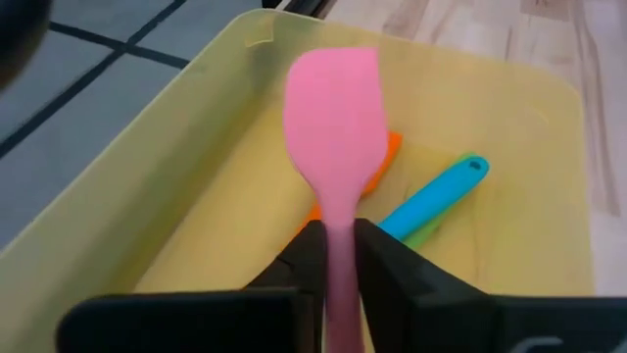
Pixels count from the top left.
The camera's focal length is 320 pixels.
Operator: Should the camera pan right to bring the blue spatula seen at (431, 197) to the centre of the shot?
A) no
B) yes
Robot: B
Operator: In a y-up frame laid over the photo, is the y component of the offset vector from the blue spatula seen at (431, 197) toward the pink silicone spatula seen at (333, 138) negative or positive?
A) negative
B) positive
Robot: B
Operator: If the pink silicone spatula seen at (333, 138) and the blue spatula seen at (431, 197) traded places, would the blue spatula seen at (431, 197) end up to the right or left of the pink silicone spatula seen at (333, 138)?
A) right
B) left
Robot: B
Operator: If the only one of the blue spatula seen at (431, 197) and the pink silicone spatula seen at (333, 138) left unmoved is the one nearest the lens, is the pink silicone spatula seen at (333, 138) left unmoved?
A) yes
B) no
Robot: A
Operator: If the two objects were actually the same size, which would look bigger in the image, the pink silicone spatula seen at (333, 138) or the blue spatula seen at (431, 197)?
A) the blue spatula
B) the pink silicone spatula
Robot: B
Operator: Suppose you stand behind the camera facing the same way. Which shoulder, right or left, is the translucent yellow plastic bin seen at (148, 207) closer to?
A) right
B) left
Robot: B
